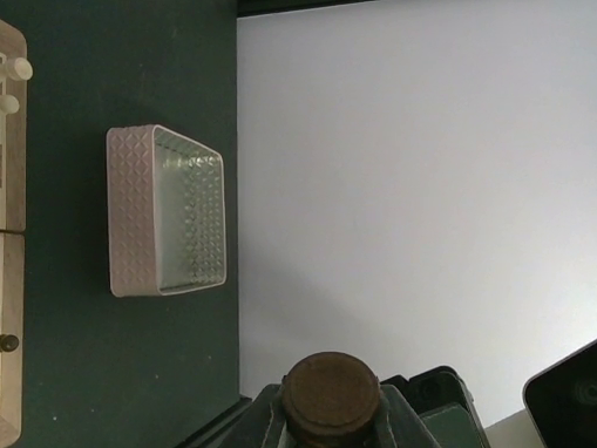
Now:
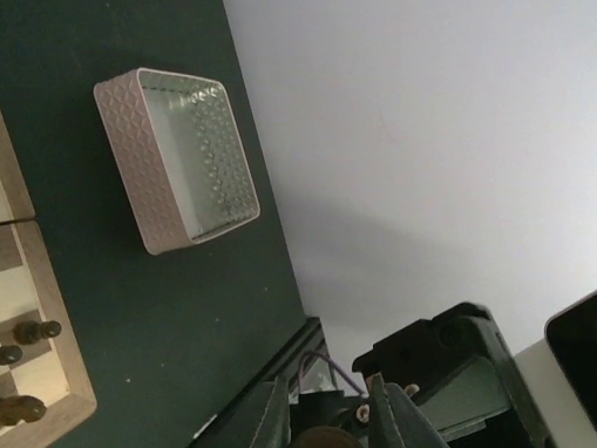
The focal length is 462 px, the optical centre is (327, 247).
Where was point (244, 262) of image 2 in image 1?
[196, 325]
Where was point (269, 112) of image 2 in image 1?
[252, 190]
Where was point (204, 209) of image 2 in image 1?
[172, 265]
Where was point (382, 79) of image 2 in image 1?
[363, 187]
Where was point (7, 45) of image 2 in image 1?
[47, 76]
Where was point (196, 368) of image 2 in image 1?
[123, 422]
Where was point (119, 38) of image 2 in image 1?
[142, 94]
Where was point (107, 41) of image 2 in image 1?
[131, 94]
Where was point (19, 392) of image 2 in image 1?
out of view
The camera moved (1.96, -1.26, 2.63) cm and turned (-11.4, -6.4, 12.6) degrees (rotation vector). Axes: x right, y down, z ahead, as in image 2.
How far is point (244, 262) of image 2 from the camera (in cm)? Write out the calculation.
Same point in image 1: (196, 325)
Lens distortion: small
Without the rotation = (196, 325) rotated by (11.4, 6.4, -12.6) degrees = (261, 252)
Shift in x = 261 - 244 = 17 px
Pixels from centre = 261 - 327 = -66 px
Depth = (focal length * move right - pixels from centre * move ahead) / shift = (462 * 1.96 - (-66) * 2.63) / 17 = (905.52 - (-173.58)) / 17 = 1079.1 / 17 = 63.5 cm
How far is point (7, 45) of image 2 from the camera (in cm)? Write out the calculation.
Same point in image 1: (47, 76)
Lens distortion: small
Without the rotation = (47, 76) rotated by (11.4, 6.4, -12.6) degrees = (53, 42)
Shift in x = 53 - 7 = 46 px
Pixels from centre = 53 - 327 = -274 px
Depth = (focal length * move right - pixels from centre * move ahead) / shift = (462 * 1.96 - (-274) * 2.63) / 46 = (905.52 - (-720.62)) / 46 = 1626.14 / 46 = 35.4 cm
